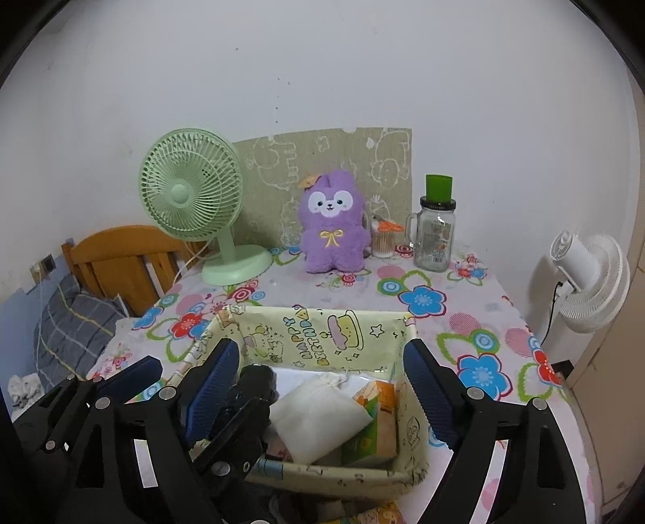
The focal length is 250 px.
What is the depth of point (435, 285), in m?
0.415
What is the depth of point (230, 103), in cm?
46.0
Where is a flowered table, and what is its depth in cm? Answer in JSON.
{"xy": [476, 323], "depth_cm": 31.9}
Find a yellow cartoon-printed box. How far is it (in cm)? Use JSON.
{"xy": [323, 343], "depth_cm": 24.4}
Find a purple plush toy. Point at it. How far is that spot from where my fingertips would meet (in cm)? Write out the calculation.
Where the fingertips would meet: at (322, 344), depth ≈ 12.9 cm
Purple plush toy: at (333, 222), depth ≈ 46.6 cm
Ahead = object depth − fingertip depth = 46.6 − 12.9 = 33.7 cm
Right of the fingertips ≈ 2.3 cm
Down from the fingertips ≈ -13.9 cm
Straight-line distance = √(ahead² + right² + down²) = √(33.7² + 2.3² + (-13.9)²) = 36.5 cm
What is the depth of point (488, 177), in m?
0.468
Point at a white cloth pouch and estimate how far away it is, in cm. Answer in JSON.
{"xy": [319, 415], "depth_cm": 17.6}
